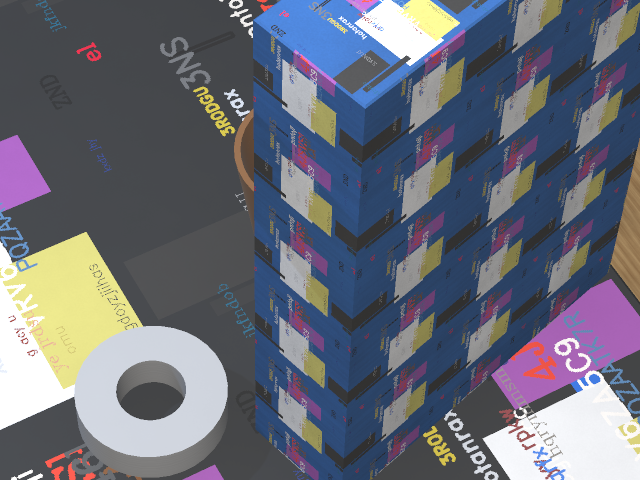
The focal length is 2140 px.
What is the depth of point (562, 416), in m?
0.997
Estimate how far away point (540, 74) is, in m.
0.828
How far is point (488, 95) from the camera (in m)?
0.804
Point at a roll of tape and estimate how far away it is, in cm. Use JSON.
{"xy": [162, 436], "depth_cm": 96.4}
